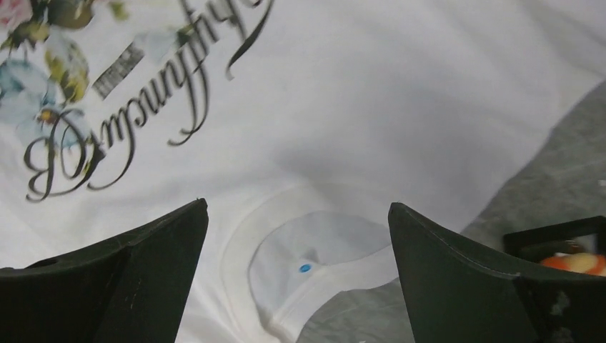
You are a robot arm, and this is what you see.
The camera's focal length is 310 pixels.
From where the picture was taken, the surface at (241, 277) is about 24.1 cm away.
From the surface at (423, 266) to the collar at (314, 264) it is 15.2 cm.
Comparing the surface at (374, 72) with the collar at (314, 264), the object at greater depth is the collar at (314, 264).
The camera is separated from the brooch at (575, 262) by 20.1 cm.
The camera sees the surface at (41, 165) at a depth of 22.2 cm.
